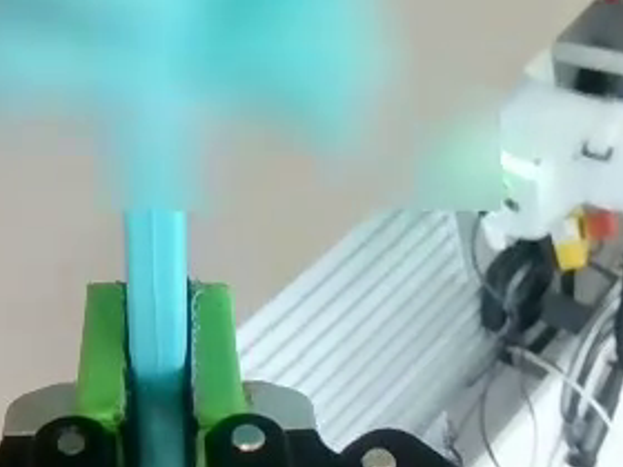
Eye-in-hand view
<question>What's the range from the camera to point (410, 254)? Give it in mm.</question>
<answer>905 mm</answer>
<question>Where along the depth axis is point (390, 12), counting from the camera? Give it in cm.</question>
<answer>56.1 cm</answer>
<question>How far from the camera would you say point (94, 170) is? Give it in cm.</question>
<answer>43.1 cm</answer>
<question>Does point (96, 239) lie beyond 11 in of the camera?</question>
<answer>Yes</answer>
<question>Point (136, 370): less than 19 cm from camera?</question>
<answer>Yes</answer>
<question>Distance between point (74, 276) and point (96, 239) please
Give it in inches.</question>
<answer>1.0 in</answer>
